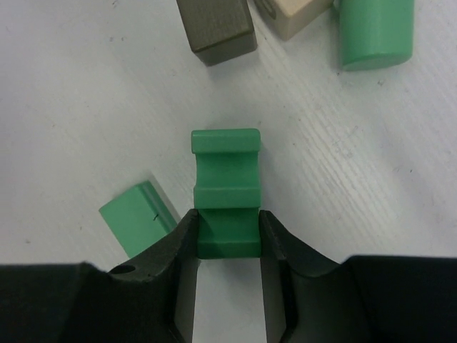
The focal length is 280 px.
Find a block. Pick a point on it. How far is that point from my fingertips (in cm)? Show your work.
Where the fingertips would meet: pixel (231, 209), depth ≈ 14.9 cm
Block: pixel (218, 25), depth ≈ 12.2 cm
Ahead = object depth − fingertip depth = 12.2 − 14.9 = -2.7 cm
Right of the fingertips ≈ -0.6 cm
Down from the fingertips ≈ -8.4 cm
Distance = √(ahead² + right² + down²) = √((-2.7)² + (-0.6)² + (-8.4)²) = 8.8 cm
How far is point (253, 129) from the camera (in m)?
0.129
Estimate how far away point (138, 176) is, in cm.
16.6
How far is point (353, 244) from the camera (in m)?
0.153
